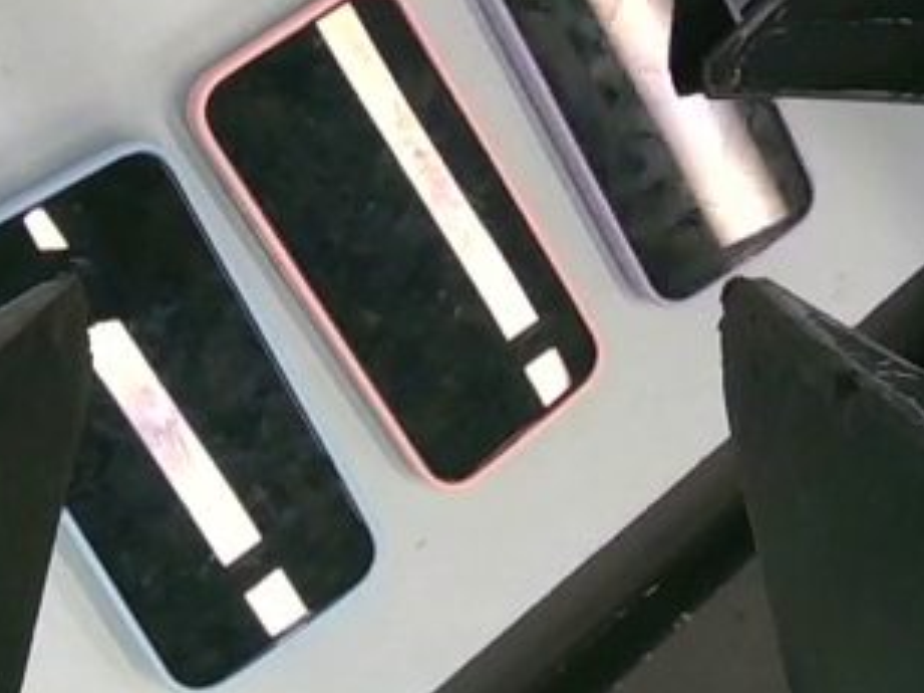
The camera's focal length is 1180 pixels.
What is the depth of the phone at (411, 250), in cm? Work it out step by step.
True size ≈ 15.0 cm
Edge pixels: (275, 28), (526, 436)
Apparent size = √((526 - 275)² + (436 - 28)²) = 479 px
Distance = focal length · true size / apparent size = 1180 · 15.0 / 479 = 37.0 cm
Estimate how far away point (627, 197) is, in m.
0.390
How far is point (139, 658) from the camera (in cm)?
33.7
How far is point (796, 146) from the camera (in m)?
0.428
